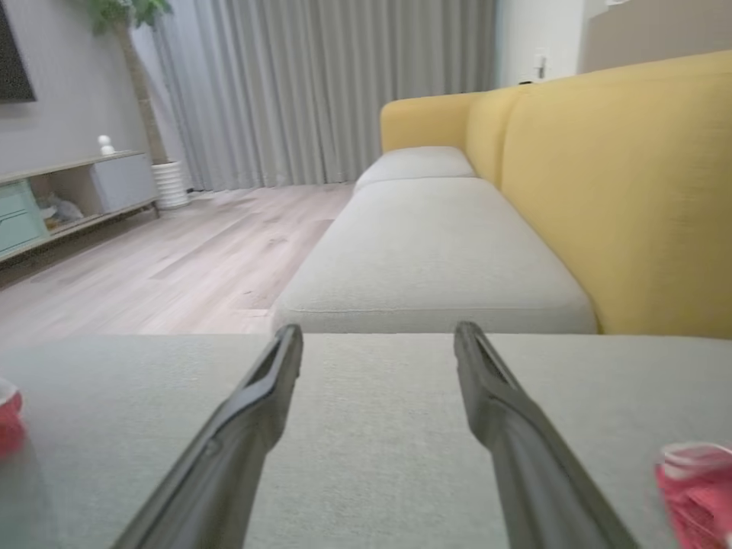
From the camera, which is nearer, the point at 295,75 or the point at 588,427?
the point at 588,427

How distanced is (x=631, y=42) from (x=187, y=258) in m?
2.040

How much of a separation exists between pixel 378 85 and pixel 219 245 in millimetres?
2167

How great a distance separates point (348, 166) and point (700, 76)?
3390 millimetres

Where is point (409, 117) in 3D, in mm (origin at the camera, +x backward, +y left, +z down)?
(-2810, -312, -1133)

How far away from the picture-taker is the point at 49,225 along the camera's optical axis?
7.170 ft

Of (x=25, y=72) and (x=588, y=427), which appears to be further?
(x=25, y=72)

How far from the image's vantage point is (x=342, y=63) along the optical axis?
11.145ft

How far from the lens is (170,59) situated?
353.9 centimetres

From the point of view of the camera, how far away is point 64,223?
229.4 cm

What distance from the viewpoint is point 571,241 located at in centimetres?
75.6

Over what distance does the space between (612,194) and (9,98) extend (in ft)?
9.818

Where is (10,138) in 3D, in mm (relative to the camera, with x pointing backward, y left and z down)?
(-2216, 2081, -799)

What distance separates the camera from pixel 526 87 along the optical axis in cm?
149.6

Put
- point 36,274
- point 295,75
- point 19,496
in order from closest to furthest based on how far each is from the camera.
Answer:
1. point 19,496
2. point 36,274
3. point 295,75

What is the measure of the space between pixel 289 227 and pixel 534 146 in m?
1.622

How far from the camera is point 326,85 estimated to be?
11.388 feet

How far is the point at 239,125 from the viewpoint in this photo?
12.112 ft

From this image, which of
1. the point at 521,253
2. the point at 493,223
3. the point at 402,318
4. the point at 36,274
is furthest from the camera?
the point at 36,274

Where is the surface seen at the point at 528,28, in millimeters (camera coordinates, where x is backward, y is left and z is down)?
(-2251, -943, -1429)

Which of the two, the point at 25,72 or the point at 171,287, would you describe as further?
the point at 25,72

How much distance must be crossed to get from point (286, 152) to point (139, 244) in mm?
1818

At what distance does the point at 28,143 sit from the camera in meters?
2.319
